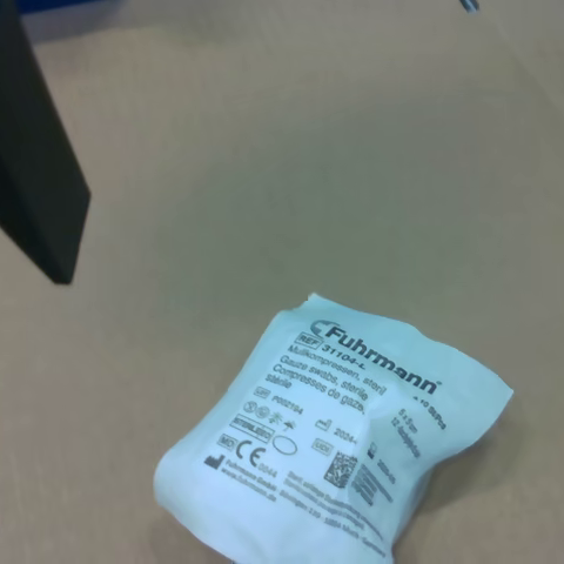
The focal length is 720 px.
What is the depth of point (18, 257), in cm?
25.2
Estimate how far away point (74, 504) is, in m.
0.207
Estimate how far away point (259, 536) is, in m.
0.173
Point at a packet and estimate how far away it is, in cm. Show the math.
Position in the image: (331, 442)
Edge pixels: (236, 376), (416, 506)
Apparent size = sqrt((416 - 236)^2 + (506 - 376)^2) = 222 px
Actual size: about 6.1 cm
Depth = focal length * actual size / apparent size = 720 * 6.1 / 222 = 19.8 cm
